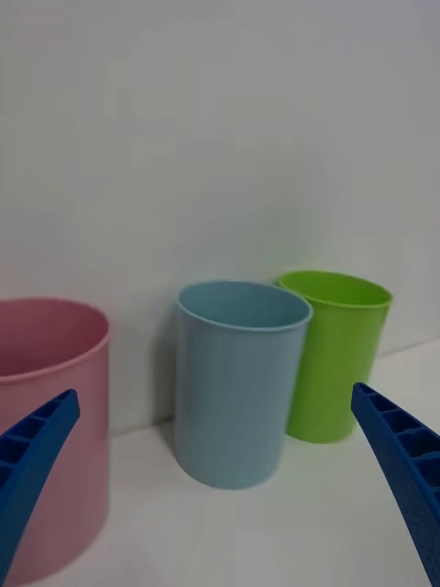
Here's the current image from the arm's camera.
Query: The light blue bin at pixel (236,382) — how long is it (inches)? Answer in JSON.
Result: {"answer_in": 10.4}
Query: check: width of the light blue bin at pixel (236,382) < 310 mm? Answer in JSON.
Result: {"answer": true}
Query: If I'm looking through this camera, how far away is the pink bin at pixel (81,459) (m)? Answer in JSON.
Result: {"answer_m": 0.319}
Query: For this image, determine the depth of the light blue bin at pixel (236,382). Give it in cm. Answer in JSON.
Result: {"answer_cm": 38.7}
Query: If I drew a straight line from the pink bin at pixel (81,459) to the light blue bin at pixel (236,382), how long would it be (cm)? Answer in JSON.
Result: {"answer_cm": 16.6}
